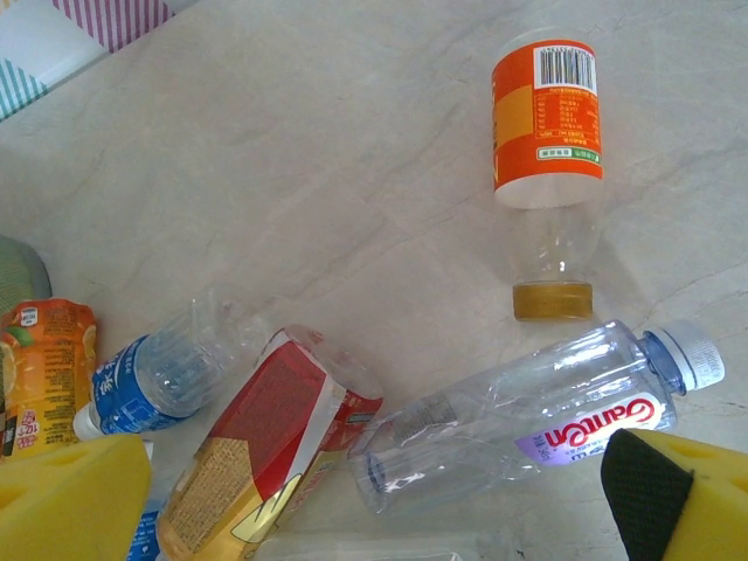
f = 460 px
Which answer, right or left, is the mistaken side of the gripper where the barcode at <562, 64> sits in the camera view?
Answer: left
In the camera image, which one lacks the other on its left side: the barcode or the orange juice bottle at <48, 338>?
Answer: the orange juice bottle
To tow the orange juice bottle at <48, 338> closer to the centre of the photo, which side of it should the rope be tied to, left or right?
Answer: right
